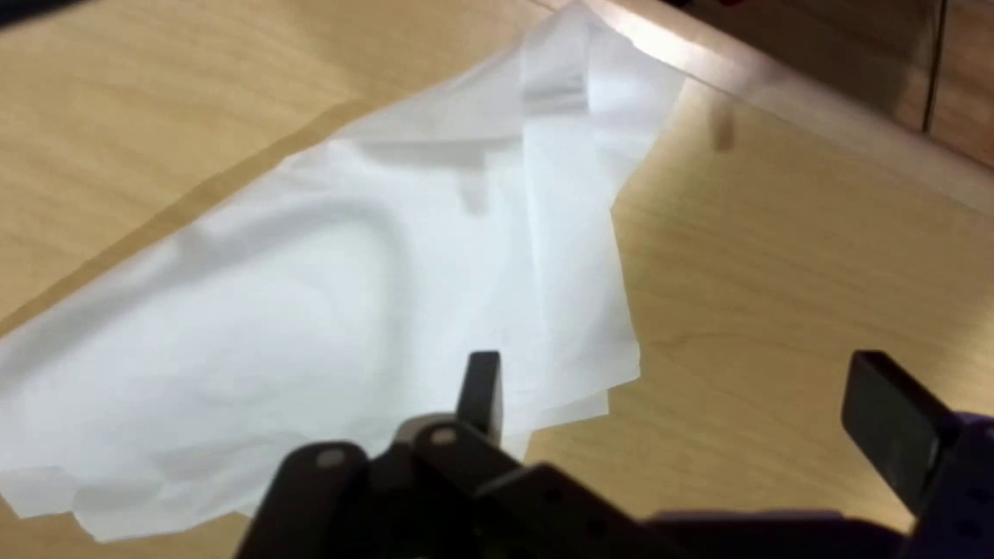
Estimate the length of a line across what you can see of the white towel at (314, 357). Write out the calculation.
Actual size ≈ 24.1 cm
Edges: (21, 517), (617, 193)
Size in pixels = √((617 - 21)² + (517 - 193)²) = 678 px
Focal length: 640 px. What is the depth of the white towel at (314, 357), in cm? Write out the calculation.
Depth = focal length · actual size / size in pixels = 640 · 24.1 / 678 = 22.7 cm
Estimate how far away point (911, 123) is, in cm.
113.1
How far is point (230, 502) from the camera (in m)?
0.229
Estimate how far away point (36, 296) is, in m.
0.217
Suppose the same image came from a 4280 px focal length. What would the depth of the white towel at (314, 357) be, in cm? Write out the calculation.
Depth = focal length · actual size / size in pixels = 4280 · 24.1 / 678 = 152.1 cm
